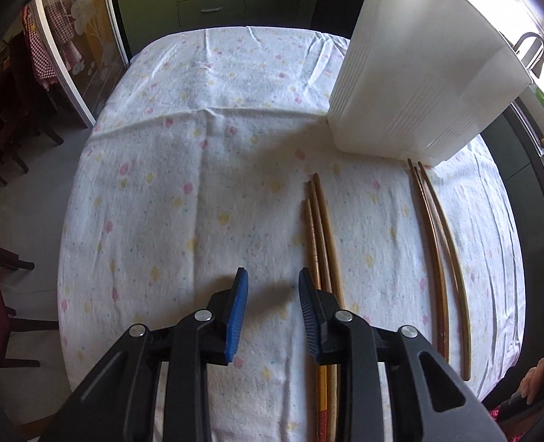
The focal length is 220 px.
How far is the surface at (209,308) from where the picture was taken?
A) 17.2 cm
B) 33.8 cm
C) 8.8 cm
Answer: C) 8.8 cm
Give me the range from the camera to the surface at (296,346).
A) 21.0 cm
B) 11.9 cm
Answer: B) 11.9 cm
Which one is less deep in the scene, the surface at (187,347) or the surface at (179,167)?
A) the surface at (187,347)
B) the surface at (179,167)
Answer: A) the surface at (187,347)
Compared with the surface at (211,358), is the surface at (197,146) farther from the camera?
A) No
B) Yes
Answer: B) Yes
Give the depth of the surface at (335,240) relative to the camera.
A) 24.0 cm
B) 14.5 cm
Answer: B) 14.5 cm
